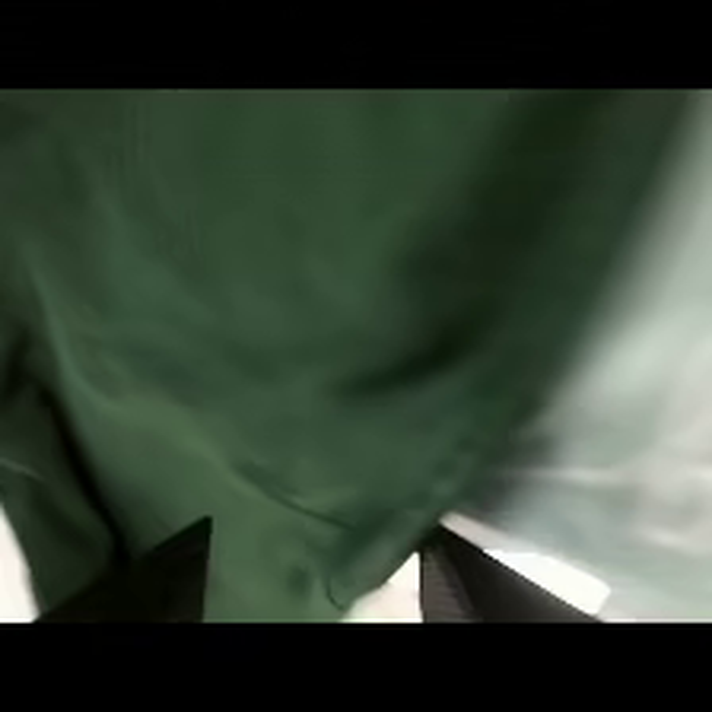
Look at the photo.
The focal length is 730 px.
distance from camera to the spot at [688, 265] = 0.109 meters.
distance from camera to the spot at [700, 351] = 0.112 meters.
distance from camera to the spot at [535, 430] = 0.143 meters.
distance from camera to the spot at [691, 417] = 0.117 meters.
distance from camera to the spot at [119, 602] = 0.137 meters.
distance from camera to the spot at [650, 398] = 0.122 meters.
